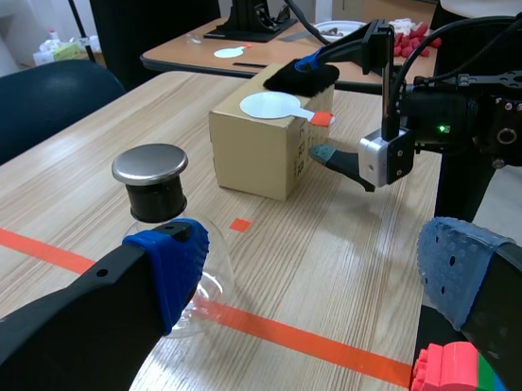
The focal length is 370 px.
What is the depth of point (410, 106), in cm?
32.7
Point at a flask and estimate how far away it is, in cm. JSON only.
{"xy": [153, 190], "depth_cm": 24.3}
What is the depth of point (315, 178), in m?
0.50
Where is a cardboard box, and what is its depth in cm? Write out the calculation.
Pixel: (253, 161)
Edge pixels: (228, 96), (294, 185)
Size in the image = √((294 - 228)² + (185 - 96)²) = 111 px
True size ≈ 13.3 cm
Distance from the camera = focal length · true size / size in the image = 370 · 13.3 / 111 = 44.3 cm
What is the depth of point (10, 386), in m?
0.06
